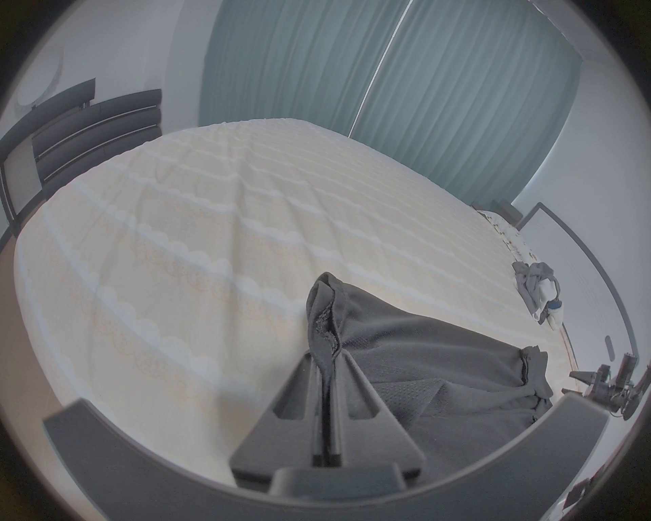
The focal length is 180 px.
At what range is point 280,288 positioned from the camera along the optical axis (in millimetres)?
158

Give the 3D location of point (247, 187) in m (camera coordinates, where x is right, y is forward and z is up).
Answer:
(-0.117, 0.241, 0.111)

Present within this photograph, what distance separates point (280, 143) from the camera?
0.448 metres

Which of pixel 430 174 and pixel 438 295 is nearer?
pixel 438 295

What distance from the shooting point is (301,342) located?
0.437 ft

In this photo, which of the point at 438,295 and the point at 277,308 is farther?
the point at 438,295

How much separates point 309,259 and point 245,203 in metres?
0.119

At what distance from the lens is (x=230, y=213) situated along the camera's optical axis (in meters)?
0.192

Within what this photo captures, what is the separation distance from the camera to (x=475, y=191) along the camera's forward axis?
4.142 ft

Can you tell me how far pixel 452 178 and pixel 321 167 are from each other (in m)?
1.523

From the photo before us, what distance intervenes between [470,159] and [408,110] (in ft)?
2.222

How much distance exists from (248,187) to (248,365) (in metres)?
0.236

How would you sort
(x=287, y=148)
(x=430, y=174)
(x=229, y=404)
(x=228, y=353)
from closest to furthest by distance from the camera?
1. (x=229, y=404)
2. (x=228, y=353)
3. (x=287, y=148)
4. (x=430, y=174)

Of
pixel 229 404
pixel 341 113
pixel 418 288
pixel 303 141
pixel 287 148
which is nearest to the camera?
pixel 229 404

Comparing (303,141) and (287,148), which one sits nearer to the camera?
(287,148)

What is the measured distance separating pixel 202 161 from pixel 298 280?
29.4 centimetres

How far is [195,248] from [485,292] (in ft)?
1.657

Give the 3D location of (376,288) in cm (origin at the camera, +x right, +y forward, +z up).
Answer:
(6.0, 19.9, -3.3)

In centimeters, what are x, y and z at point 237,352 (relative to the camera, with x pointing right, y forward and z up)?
(-6.3, 11.0, -6.6)

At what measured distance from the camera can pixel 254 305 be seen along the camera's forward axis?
13.9 centimetres

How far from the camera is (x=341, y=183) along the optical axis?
0.370 m

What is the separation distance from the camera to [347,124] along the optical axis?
121.8cm

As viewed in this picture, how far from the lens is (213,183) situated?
0.726 feet
